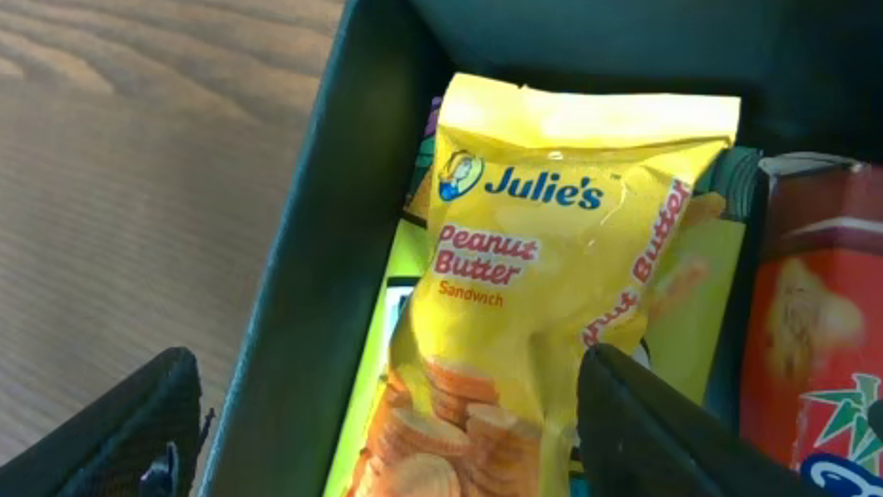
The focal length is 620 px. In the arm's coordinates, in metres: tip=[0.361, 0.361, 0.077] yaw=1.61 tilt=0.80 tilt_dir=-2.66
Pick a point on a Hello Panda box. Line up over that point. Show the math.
Hello Panda box: pixel (868, 349)
Spot straight below the gripper: (436, 386)
Offset right in the image ≈ 0.072 m
Offset up in the image ≈ 0.007 m
Image right, in the arm's axes = (cos(yaw), sin(yaw)) = (cos(1.61), sin(1.61)) = (-0.039, 0.999)
Image up, in the arm's axes = (-sin(yaw), cos(yaw)) = (-0.999, -0.039)
Move = offset right × image right + offset up × image up = 0.072 × (-0.039, 0.999) + 0.007 × (-0.999, -0.039) = (-0.010, 0.072) m
Goal = tip + move = (0.361, 0.361) + (-0.010, 0.072) = (0.351, 0.433) m
Distance to move = √((-0.010)² + 0.072²) = 0.073 m
Lined up before moving (within 0.02 m)? 0.073 ≥ 0.02, so no
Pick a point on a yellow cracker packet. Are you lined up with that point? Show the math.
Yellow cracker packet: pixel (569, 169)
Spot straight below the gripper: (436, 386)
Offset right in the image ≈ 0.027 m
Offset up in the image ≈ 0.042 m
Image right, in the arm's axes = (cos(yaw), sin(yaw)) = (cos(1.61), sin(1.61)) = (-0.039, 0.999)
Image up, in the arm's axes = (-sin(yaw), cos(yaw)) = (-0.999, -0.039)
Move = offset right × image right + offset up × image up = 0.027 × (-0.039, 0.999) + 0.042 × (-0.999, -0.039) = (-0.043, 0.025) m
Goal = tip + move = (0.361, 0.361) + (-0.043, 0.025) = (0.318, 0.386) m
Distance to move = √((-0.043)² + 0.025²) = 0.050 m
Lined up (within 0.02 m)? 0.050 ≥ 0.02, so no
